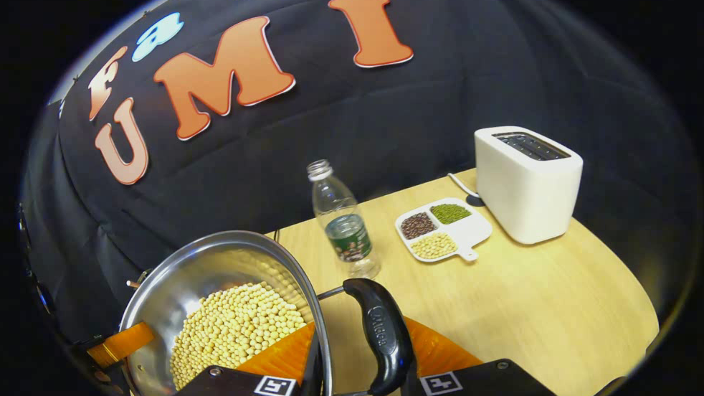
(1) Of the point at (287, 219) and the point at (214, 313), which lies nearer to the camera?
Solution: The point at (214, 313)
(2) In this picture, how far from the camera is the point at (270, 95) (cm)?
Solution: Approx. 51.3 centimetres
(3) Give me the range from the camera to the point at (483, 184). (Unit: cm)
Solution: Approx. 42.8 centimetres
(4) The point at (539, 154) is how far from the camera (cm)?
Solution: Approx. 27.1 centimetres
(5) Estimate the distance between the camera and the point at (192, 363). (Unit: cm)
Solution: Approx. 13.6 centimetres
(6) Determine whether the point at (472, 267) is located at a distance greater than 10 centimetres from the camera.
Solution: Yep
